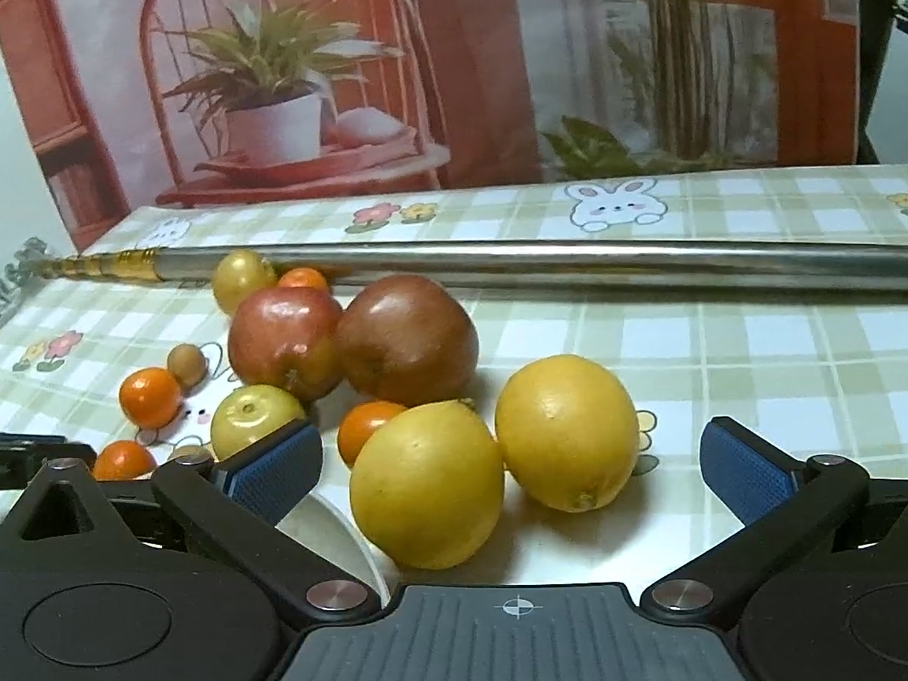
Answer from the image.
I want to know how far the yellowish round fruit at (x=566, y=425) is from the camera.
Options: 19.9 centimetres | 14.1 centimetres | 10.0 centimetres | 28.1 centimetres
19.9 centimetres
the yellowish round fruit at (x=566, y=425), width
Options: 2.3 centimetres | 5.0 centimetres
5.0 centimetres
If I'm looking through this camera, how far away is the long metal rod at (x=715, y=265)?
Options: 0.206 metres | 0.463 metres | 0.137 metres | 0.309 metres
0.309 metres
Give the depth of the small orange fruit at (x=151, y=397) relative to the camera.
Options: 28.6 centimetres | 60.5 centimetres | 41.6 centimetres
28.6 centimetres
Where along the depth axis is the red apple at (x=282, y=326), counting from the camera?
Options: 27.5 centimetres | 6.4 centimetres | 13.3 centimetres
27.5 centimetres
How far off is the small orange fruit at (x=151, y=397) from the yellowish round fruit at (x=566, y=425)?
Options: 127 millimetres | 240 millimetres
240 millimetres
